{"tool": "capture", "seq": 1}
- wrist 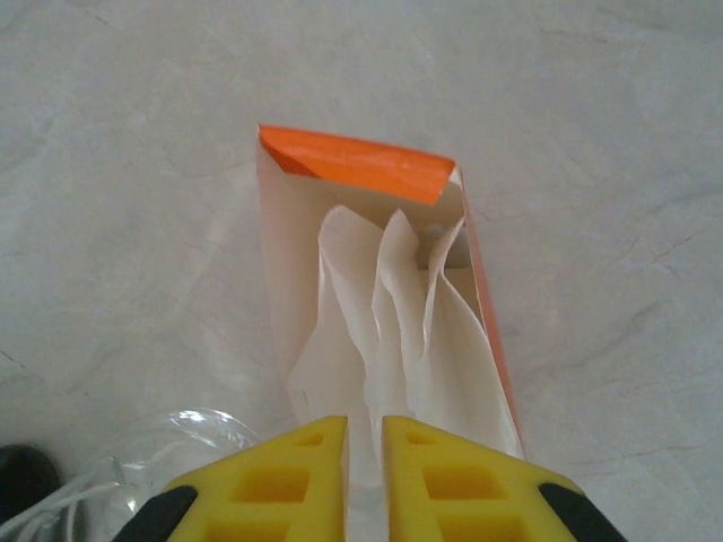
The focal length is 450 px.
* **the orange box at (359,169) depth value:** 11.1 cm
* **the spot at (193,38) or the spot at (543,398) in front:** the spot at (543,398)
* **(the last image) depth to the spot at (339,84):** 24.8 cm
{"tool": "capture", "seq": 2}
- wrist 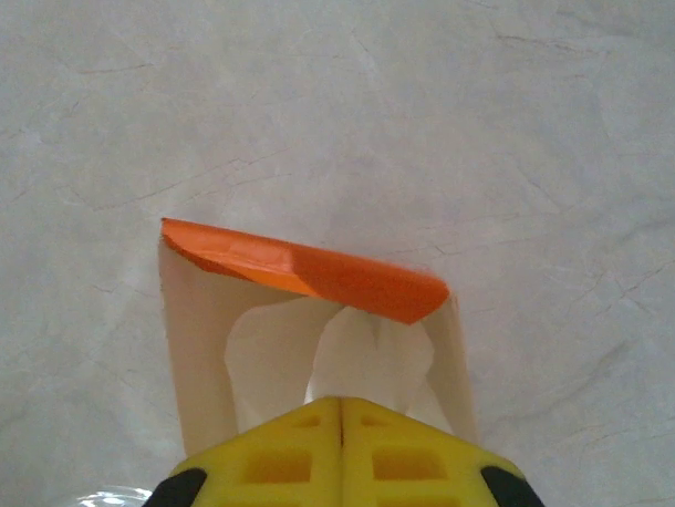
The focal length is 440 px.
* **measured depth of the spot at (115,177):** 20.8 cm
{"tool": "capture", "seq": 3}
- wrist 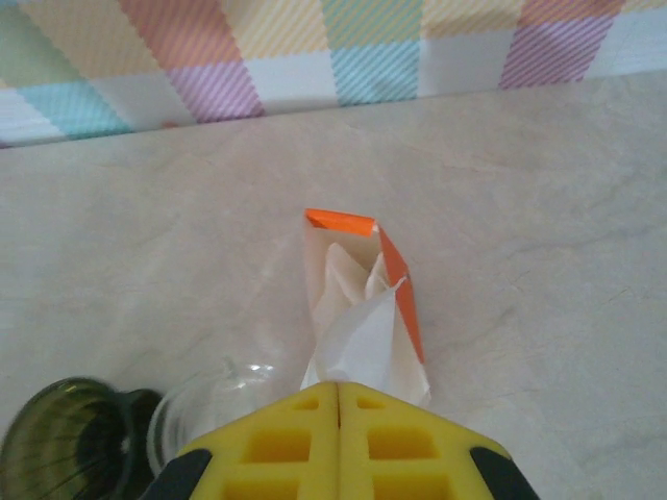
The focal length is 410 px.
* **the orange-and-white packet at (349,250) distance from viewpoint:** 27.8 cm
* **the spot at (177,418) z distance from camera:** 37.1 cm
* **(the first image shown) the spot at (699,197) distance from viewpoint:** 22.5 cm
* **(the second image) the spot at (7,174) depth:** 20.8 cm
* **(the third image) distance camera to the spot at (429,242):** 39.7 cm
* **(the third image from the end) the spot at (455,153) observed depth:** 23.8 cm
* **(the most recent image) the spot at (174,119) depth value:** 48.8 cm
